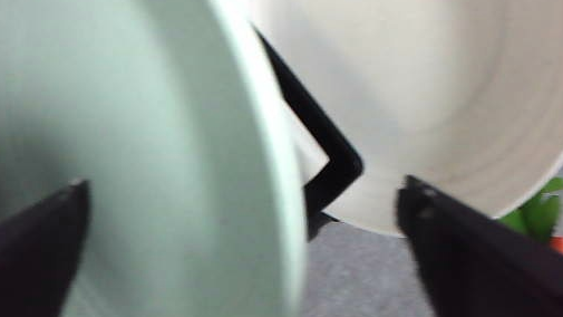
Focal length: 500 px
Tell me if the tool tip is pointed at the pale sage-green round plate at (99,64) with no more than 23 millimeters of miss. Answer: no
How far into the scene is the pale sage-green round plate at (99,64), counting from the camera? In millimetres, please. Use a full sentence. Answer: The pale sage-green round plate at (99,64) appears at a camera distance of 183 millimeters.
